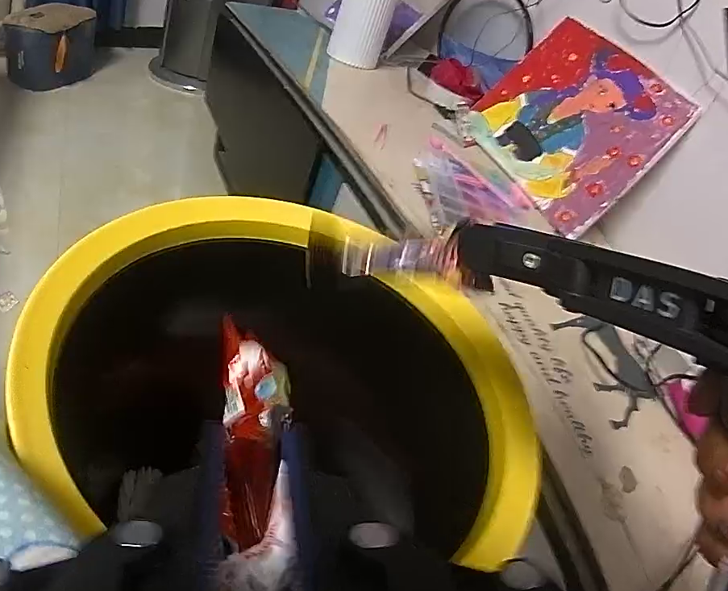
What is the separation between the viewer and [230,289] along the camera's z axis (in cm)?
32.2

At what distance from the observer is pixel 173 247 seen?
0.28m

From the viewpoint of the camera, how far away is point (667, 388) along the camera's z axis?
0.50 m

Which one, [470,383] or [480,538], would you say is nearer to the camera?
[480,538]

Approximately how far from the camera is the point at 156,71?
1518 mm

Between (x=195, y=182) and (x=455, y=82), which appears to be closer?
(x=455, y=82)

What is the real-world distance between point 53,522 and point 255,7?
1.19 metres

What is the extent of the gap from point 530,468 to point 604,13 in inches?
29.80

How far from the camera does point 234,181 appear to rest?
40.86 inches

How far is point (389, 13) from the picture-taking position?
80.6cm

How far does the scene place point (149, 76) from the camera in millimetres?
1521

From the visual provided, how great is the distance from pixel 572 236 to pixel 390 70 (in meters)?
0.50

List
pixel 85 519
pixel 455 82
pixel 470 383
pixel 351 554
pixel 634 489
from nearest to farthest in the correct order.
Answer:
pixel 351 554, pixel 85 519, pixel 470 383, pixel 634 489, pixel 455 82

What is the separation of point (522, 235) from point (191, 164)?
1.20m

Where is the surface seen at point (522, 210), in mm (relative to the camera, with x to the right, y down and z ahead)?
(216, -112, 638)

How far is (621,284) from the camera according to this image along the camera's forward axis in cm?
12.1

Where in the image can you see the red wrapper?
(251, 385)

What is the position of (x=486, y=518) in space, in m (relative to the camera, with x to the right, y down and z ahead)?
(0.063, 0.104, 0.215)
